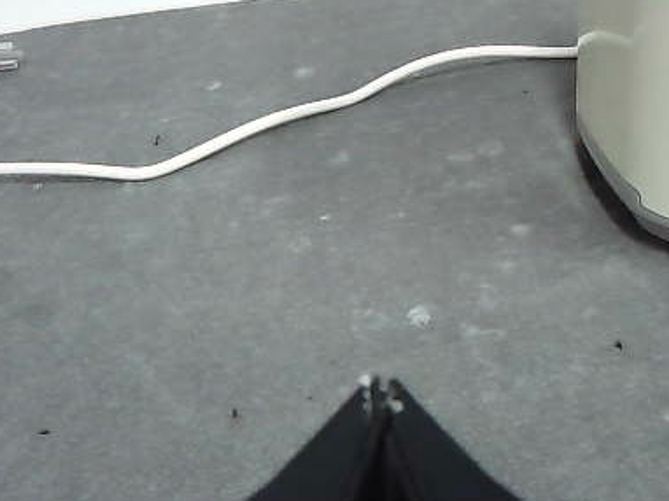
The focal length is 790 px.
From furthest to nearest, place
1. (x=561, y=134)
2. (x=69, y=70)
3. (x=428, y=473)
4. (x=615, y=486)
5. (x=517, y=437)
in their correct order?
(x=69, y=70)
(x=561, y=134)
(x=517, y=437)
(x=615, y=486)
(x=428, y=473)

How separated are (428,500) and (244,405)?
0.215m

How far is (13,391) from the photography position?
328mm

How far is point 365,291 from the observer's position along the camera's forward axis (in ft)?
1.126

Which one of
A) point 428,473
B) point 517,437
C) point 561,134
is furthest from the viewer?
point 561,134

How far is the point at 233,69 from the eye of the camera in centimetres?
58.8

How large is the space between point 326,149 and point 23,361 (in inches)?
7.95

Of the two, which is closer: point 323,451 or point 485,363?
point 323,451

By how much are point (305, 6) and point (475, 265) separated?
41.4cm

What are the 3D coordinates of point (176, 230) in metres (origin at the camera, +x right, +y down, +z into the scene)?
(-0.081, -0.010, 0.411)

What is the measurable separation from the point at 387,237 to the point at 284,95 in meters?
0.198

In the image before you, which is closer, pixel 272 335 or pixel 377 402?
pixel 377 402

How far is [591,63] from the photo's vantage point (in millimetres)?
377

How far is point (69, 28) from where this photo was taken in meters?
0.729

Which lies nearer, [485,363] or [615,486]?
[615,486]

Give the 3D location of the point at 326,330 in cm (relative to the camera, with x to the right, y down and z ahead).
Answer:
(-0.3, 3.3, 32.6)

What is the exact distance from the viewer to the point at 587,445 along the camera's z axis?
25.7 centimetres

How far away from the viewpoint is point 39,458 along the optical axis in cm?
29.5

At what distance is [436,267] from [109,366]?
0.143 meters

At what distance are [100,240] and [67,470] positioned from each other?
0.153 meters

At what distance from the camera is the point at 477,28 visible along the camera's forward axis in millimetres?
587

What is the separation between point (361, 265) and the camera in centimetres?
36.0

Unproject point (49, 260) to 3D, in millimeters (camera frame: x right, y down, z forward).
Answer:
(-141, 5, 407)
